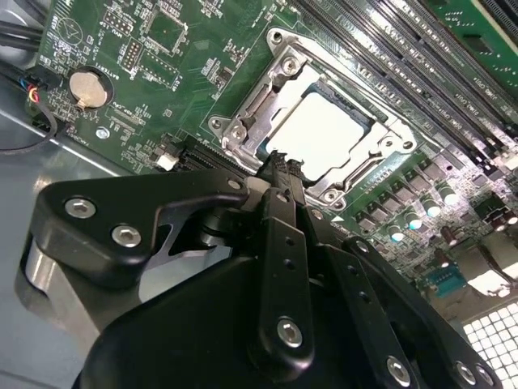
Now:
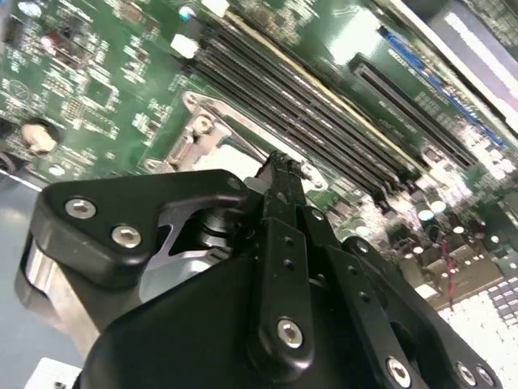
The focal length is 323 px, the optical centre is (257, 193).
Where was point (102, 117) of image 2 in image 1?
[166, 63]
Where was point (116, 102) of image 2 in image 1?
[185, 44]
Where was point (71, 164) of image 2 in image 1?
[121, 126]
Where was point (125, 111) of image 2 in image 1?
[195, 55]
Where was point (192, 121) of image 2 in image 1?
[275, 65]
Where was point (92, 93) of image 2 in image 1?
[158, 33]
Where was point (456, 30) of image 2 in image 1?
out of view
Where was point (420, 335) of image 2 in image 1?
on the gripper
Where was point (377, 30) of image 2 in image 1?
out of view
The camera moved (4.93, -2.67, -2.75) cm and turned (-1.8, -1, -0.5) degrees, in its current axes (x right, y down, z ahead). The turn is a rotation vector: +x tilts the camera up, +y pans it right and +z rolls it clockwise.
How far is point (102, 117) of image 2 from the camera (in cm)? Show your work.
In image 1: (166, 63)
Lens distortion: small
With the camera's turn undone = (166, 63) rotated by (1.8, 1, 0.5) degrees = (172, 51)
Shift in x = 172 − 102 = 70 px
Pixels from centre = 172 − 257 = -85 px
Depth = (focal length × move right − pixels from centre × move ahead) ÷ shift = (323 × 4.93 − (-85) × (-2.75)) ÷ 70 = (1592.39 − 233.75) ÷ 70 = 1358.64 ÷ 70 = 19.4 cm
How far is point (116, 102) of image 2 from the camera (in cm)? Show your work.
In image 1: (185, 44)
Lens distortion: small
With the camera's turn undone = (185, 44) rotated by (1.8, 1, 0.5) degrees = (191, 31)
Shift in x = 191 − 116 = 75 px
Pixels from centre = 191 − 257 = -66 px
Depth = (focal length × move right − pixels from centre × move ahead) ÷ shift = (323 × 4.93 − (-66) × (-2.75)) ÷ 75 = (1592.39 − 181.5) ÷ 75 = 1410.89 ÷ 75 = 18.8 cm
